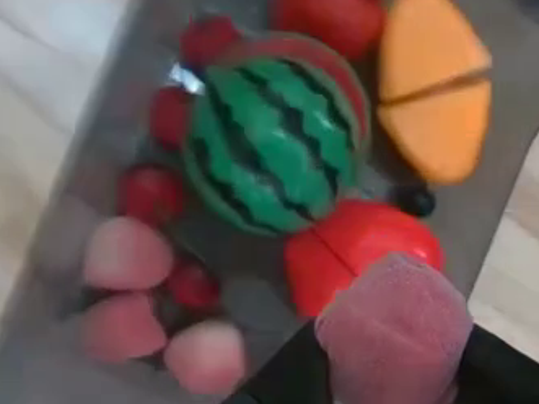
How far should the jaws open to grab the round green-striped toy watermelon? Give it in centimeters. Just the number.
=> 6
Tell me how far into the scene the round green-striped toy watermelon sits, measured from the camera. Give it in centimeters. Just the number.
=> 16
